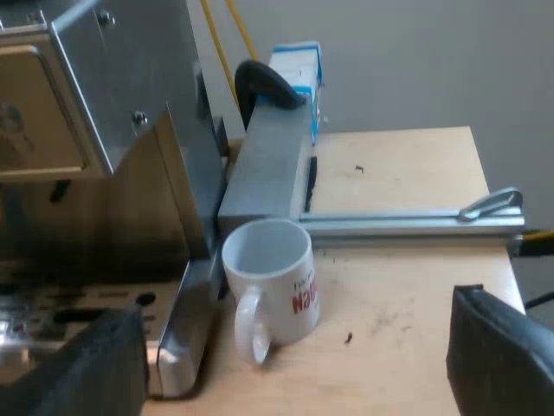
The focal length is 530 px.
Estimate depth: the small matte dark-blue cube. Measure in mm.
small matte dark-blue cube not visible

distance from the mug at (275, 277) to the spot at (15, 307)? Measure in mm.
approximately 258 millimetres

